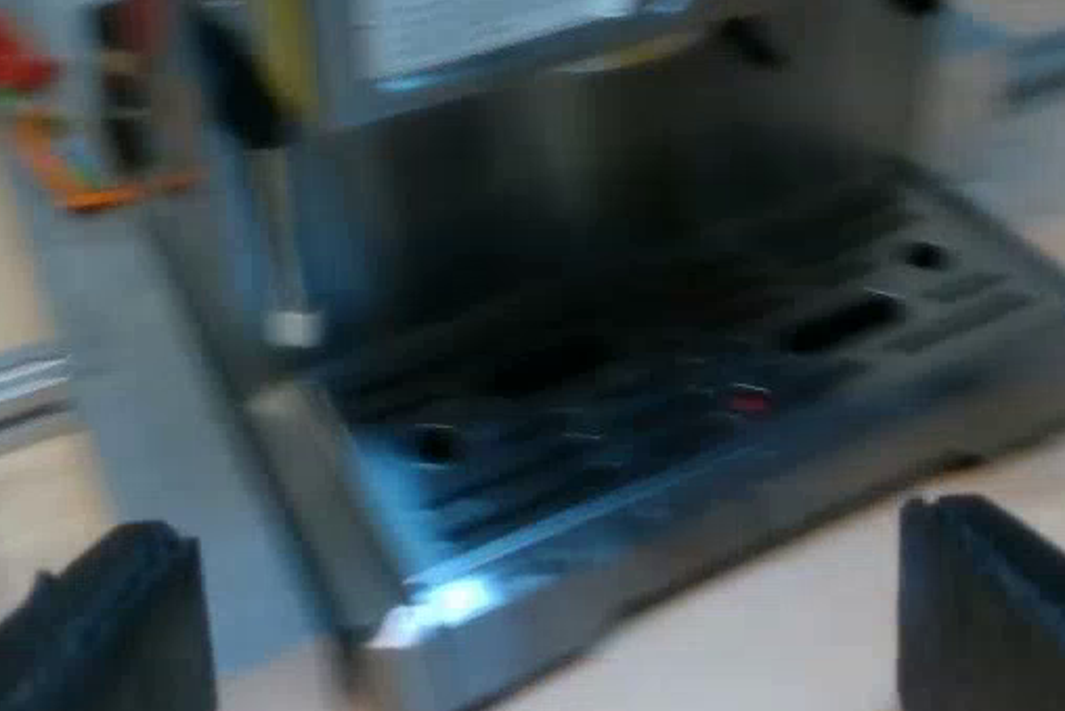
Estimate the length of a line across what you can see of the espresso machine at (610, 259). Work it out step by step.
True span ≈ 36.1 cm
Opposite edges: (168, 259), (1045, 259)
Span in the image = 1045 − 168 = 877 px
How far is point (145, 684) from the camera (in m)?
0.10
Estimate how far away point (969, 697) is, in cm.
10.4
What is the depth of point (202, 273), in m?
0.51
